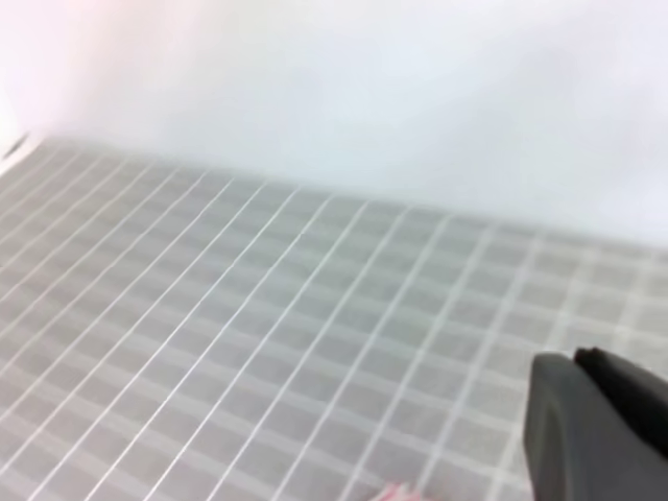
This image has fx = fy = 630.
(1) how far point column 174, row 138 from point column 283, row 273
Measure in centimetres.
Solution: approx 23.0 centimeters
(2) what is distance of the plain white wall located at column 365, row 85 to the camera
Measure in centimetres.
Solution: 58.9 centimeters from the camera.
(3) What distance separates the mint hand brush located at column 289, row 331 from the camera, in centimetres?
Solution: This photo doesn't show any mint hand brush.
